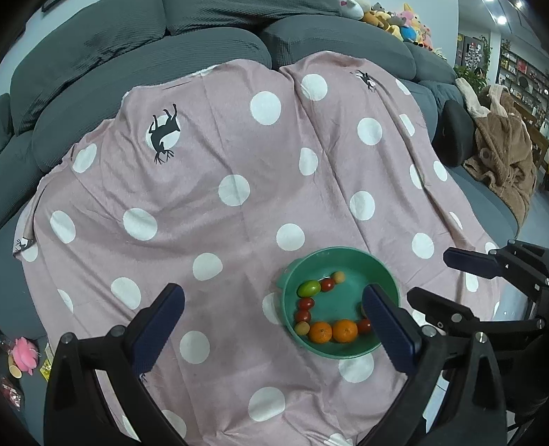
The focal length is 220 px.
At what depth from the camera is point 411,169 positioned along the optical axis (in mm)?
473

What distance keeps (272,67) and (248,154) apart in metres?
0.32

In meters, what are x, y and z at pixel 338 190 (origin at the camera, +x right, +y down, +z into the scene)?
(0.160, -0.082, 0.512)

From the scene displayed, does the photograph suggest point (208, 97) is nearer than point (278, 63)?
Yes

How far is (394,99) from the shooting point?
0.48 metres

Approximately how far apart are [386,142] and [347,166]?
0.12 metres

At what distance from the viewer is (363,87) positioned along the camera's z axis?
0.45 m

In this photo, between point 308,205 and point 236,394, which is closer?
point 236,394

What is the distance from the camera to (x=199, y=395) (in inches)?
11.17

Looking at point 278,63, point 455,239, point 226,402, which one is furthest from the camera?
point 278,63

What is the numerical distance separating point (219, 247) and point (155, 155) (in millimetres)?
243

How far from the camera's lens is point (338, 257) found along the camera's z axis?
1.320ft

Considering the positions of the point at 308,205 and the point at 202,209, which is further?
the point at 308,205

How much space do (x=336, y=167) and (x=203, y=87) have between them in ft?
1.16

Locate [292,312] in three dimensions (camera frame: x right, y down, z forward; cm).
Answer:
(3.4, 16.8, 37.9)

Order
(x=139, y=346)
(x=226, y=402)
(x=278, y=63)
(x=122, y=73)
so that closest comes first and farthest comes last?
1. (x=139, y=346)
2. (x=226, y=402)
3. (x=122, y=73)
4. (x=278, y=63)

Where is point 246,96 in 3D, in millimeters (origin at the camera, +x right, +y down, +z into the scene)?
(-55, -242, 357)

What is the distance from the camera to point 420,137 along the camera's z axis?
51.1 cm

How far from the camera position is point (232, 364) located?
33.0cm

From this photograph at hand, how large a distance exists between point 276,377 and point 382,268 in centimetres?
27.4

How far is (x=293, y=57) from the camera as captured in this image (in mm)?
455

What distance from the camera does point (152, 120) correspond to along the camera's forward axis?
1.043 feet

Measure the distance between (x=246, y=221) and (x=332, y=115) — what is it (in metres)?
0.32
